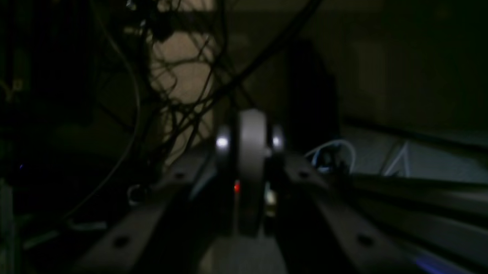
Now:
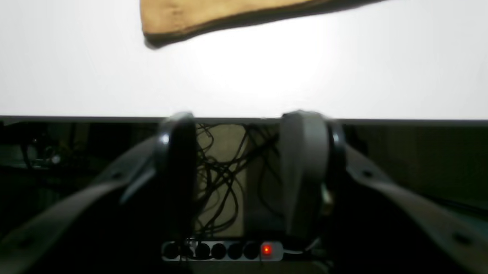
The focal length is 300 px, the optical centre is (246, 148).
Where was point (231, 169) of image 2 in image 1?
[197, 110]
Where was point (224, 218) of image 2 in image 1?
hidden
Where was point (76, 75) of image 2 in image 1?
out of view
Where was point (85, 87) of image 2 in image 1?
out of view
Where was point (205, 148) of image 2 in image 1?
[168, 89]
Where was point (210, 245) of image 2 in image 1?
hidden
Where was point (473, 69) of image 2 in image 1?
out of view
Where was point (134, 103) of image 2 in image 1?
out of view
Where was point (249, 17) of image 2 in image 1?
out of view
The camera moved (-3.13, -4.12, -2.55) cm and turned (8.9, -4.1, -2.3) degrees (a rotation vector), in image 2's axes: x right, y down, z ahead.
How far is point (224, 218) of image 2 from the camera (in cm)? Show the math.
In image 1: hidden, so can't triangulate
Estimated depth: about 86.2 cm
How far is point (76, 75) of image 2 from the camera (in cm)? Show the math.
In image 1: out of view, so can't triangulate
Estimated depth: about 15.1 cm
